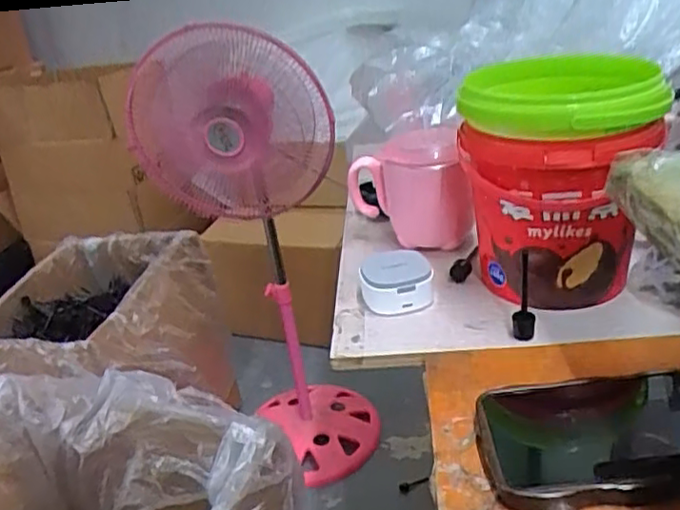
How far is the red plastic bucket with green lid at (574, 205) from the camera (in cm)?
46.4
